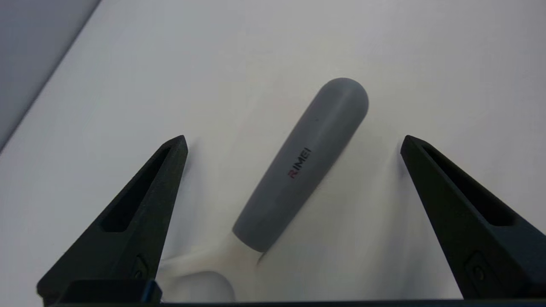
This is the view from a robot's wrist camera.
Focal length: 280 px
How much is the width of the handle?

~0.9 inches

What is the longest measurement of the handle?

~3.5 inches

